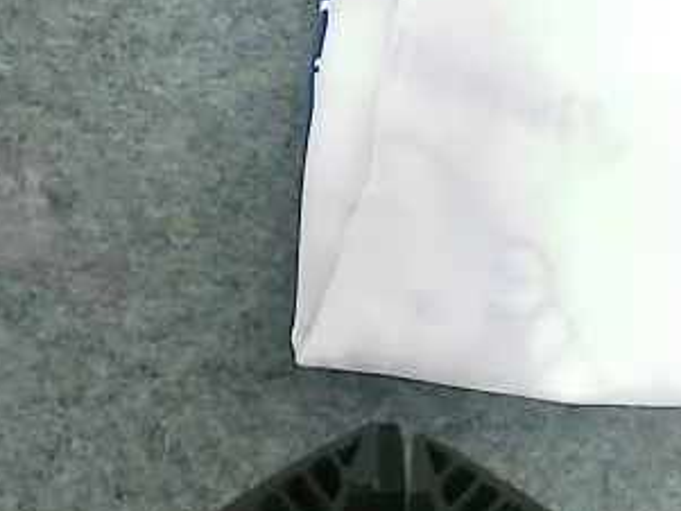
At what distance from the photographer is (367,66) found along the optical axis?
0.305 metres

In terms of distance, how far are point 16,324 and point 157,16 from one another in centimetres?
11.0

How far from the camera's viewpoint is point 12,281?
12.90 inches

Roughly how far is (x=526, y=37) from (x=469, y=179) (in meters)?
0.047

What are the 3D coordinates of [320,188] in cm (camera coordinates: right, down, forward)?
(-0.6, -1.9, 29.7)

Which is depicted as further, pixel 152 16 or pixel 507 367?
pixel 152 16

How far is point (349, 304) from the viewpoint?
285 millimetres

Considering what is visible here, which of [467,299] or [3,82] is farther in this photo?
[3,82]

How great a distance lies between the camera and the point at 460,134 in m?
0.297

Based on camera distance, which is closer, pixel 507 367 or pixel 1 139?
pixel 507 367

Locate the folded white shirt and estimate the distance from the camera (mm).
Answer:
(566, 130), 299 mm

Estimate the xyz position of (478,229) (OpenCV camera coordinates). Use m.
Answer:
(0.040, -0.008, 0.292)

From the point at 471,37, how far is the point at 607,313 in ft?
0.299

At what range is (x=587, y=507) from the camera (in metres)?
0.325

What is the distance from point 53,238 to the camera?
13.06 inches

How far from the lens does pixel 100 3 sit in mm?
352

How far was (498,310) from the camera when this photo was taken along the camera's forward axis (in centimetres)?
28.9
